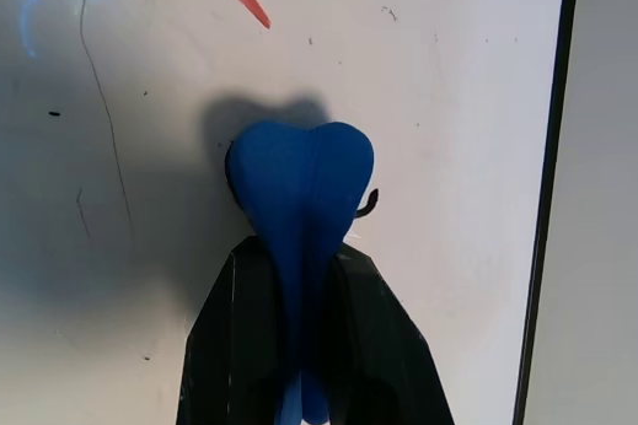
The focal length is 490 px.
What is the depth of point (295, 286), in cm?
10.8
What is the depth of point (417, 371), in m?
0.079
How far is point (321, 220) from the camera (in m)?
0.108
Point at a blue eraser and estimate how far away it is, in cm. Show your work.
Location: (304, 184)
Opposite edges: (300, 127), (300, 423)
Size in pixels = 423 - 127 = 296 px
True size ≈ 6.8 cm
Distance = focal length · true size / size in pixels = 490 · 6.8 / 296 = 11.3 cm
